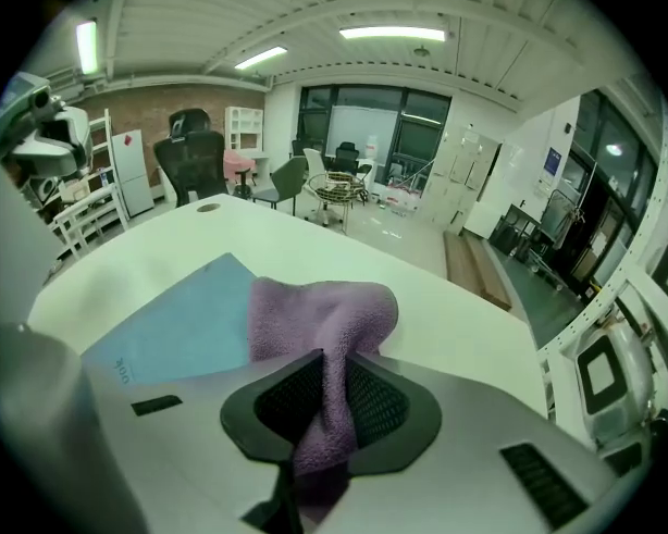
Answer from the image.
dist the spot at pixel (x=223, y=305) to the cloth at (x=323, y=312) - 3.6 inches.
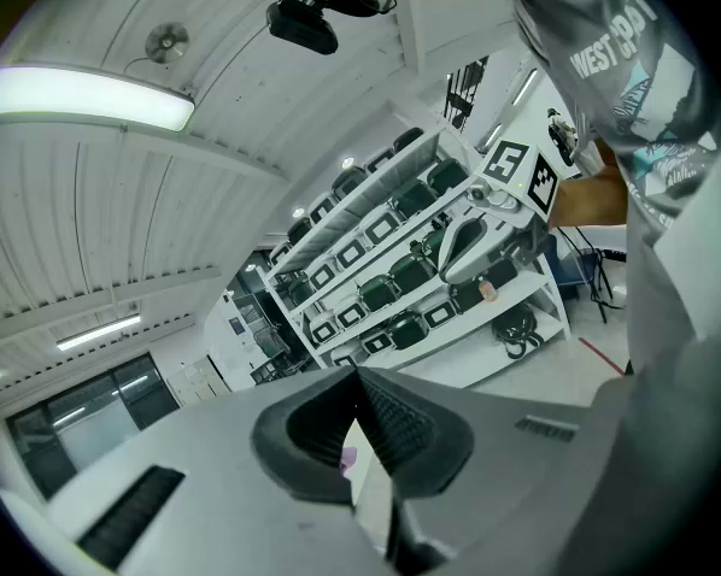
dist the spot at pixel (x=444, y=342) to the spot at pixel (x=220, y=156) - 87.0 inches.
